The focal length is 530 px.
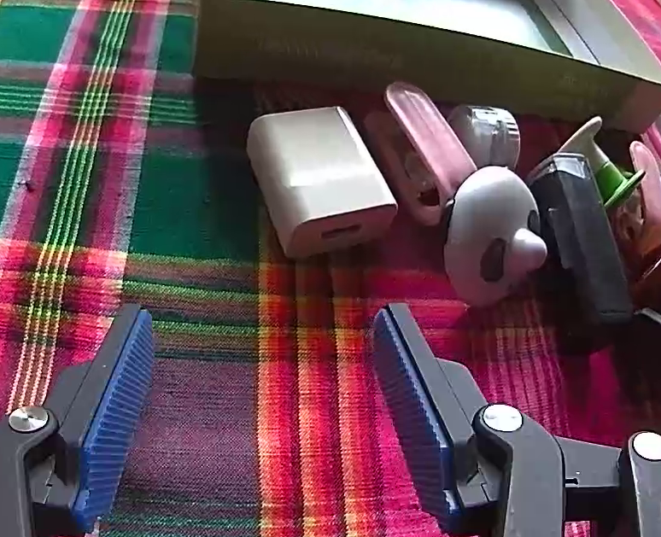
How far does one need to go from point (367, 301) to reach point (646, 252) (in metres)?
0.125

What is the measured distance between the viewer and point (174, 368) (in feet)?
0.417

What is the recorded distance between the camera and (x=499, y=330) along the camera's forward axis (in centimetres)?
16.0

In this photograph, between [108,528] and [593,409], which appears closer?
[108,528]

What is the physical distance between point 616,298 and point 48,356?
0.527 feet

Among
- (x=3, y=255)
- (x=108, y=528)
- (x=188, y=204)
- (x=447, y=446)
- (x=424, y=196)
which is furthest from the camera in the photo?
(x=424, y=196)

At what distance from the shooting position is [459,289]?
15.2cm

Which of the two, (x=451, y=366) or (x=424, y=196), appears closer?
(x=451, y=366)

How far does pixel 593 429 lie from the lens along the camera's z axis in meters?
0.152

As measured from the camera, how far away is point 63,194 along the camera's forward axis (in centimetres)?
14.1

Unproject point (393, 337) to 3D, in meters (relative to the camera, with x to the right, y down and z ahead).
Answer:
(0.013, 0.014, 0.107)

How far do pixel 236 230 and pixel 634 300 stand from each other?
13.6 centimetres

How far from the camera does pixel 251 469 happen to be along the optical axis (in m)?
0.120

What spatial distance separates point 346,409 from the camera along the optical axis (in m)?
0.134

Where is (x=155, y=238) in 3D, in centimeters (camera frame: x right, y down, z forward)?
(-4.9, -0.8, 14.3)

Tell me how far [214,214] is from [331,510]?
0.294ft

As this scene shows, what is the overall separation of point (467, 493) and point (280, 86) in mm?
158

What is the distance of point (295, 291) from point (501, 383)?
0.225 feet

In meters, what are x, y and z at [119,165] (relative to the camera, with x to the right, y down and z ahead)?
(-0.065, -0.031, 0.151)

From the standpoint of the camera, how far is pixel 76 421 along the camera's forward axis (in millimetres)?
76

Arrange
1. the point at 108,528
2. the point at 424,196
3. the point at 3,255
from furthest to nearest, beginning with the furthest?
the point at 424,196 > the point at 3,255 > the point at 108,528

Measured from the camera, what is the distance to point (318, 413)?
0.133 metres

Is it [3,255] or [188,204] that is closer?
[3,255]
